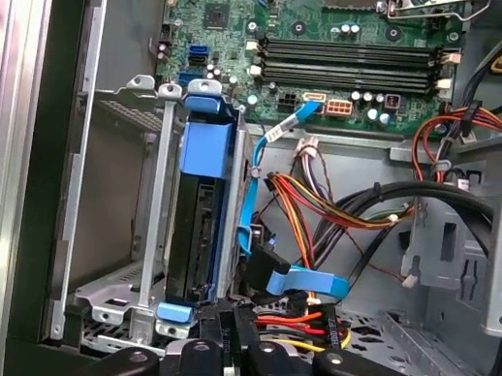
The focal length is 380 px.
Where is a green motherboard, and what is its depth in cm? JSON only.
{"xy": [283, 30], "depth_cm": 32.7}
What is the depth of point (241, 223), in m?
0.258
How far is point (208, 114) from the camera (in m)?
0.197
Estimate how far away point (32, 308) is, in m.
0.192
